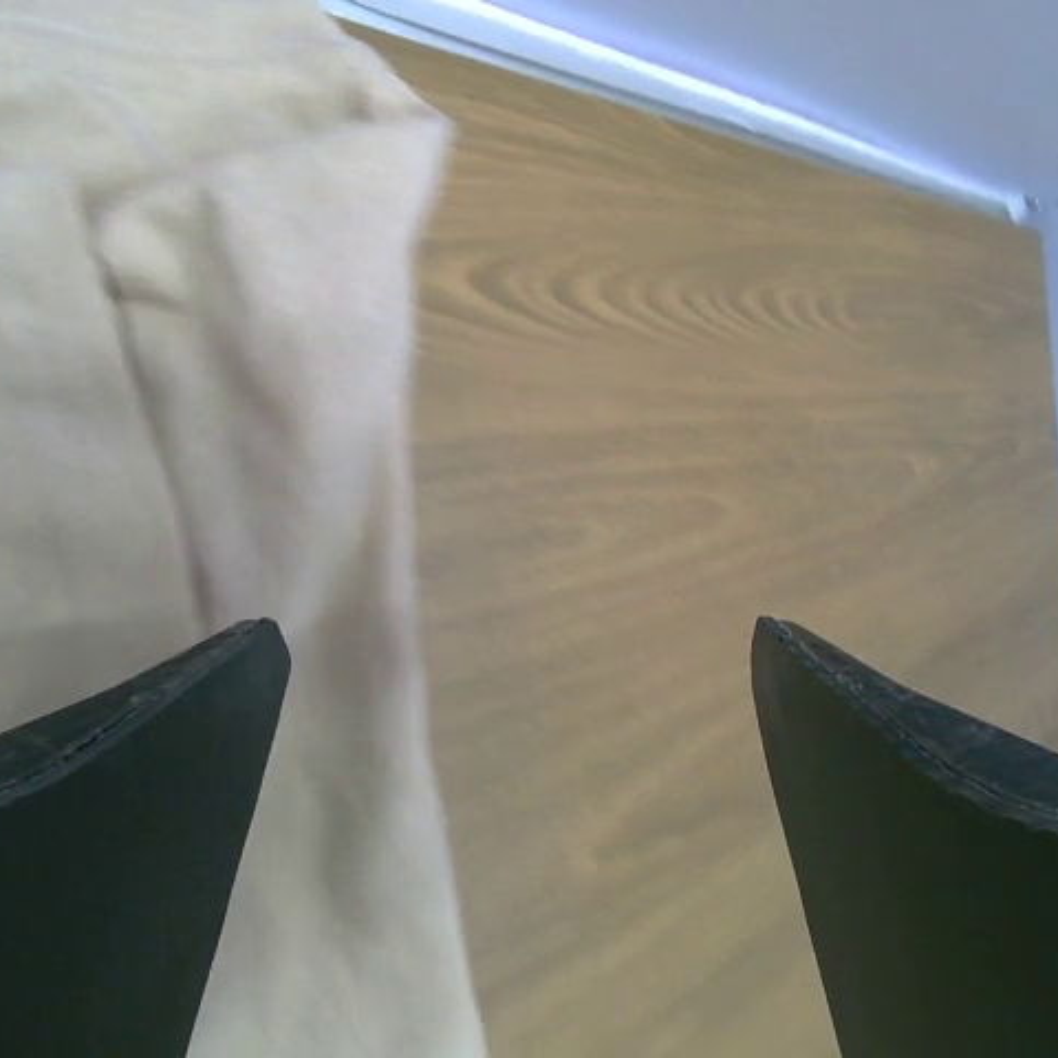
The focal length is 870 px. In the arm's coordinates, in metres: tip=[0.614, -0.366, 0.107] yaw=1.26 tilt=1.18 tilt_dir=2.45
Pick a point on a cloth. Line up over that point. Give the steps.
Cloth: pixel (131, 221)
Spot straight below the gripper: (320, 644)
Error right in the picture ≈ -0.050 m
Error up in the picture ≈ 0.086 m
Picture right, in the arm's axes = (cos(yaw), sin(yaw)) = (cos(1.26), sin(1.26)) = (0.306, 0.952)
Picture up, in the arm's axes = (-sin(yaw), cos(yaw)) = (-0.952, 0.306)
Move = error right × picture right + error up × picture up = -0.050 × (0.306, 0.952) + 0.086 × (-0.952, 0.306) = (-0.097, -0.021) m
New position = tip + move = (0.614, -0.366) + (-0.097, -0.021) = (0.517, -0.387) m
Length of the move = √((-0.097)² + (-0.021)²) = 0.099 m
Lined up before the move (within 0.02 m)? 0.099 ≥ 0.02, so no
